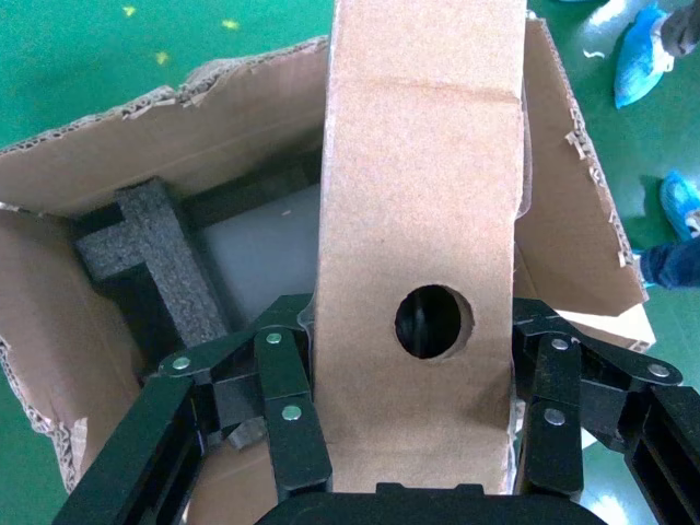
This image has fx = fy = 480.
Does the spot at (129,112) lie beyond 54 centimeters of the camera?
no
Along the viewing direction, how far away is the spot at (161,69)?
Roughly 48.6 centimeters from the viewpoint.
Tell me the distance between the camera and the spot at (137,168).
Looks like 39.2 centimeters.
